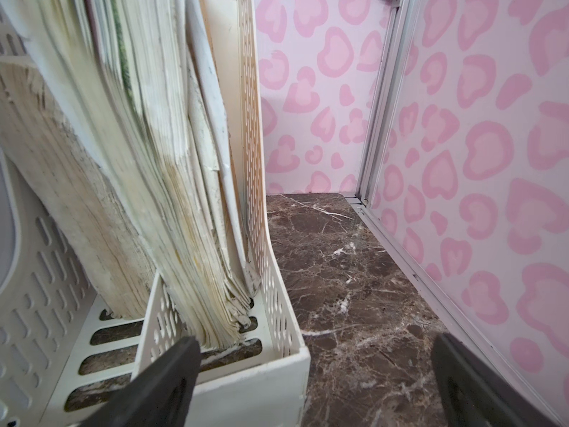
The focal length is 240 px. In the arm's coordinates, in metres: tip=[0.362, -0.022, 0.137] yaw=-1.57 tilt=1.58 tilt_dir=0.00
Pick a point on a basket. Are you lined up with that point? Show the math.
Basket: pixel (42, 325)
Going straight down, the gripper lands: below the image
Error right in the image ~ -0.185 m
Error up in the image ~ 0.054 m
Image right, in the arm's axes = (cos(yaw), sin(yaw)) = (cos(-1.57), sin(-1.57)) = (0.001, -1.000)
Image up, in the arm's axes = (-sin(yaw), cos(yaw)) = (1.000, 0.001)
Move = error right * image right + error up * image up = -0.185 * (0.001, -1.000) + 0.054 * (1.000, 0.001) = (0.054, 0.185) m
Target = tip + move = (0.362, -0.022) + (0.054, 0.185) = (0.416, 0.163) m
Distance to move = sqrt(0.054**2 + 0.185**2) = 0.193 m
Lined up (within 0.02 m)? 0.193 >= 0.02, so no
